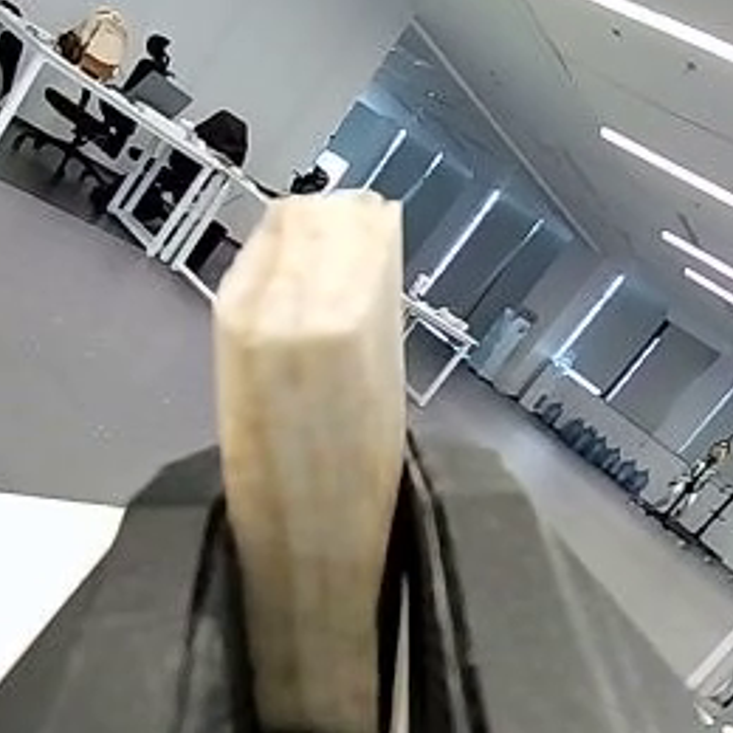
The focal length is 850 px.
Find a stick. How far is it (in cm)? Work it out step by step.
Pixel: (308, 297)
Edge pixels: (227, 492), (396, 488)
Size in the image = √((396 - 227)² + (492 - 488)²) = 169 px
Physical size ≈ 1.4 cm
Depth = focal length × physical size / size in the image = 850 × 1.4 / 169 = 7.0 cm
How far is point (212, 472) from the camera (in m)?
0.079
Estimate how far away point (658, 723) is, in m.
0.060
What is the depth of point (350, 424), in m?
0.069
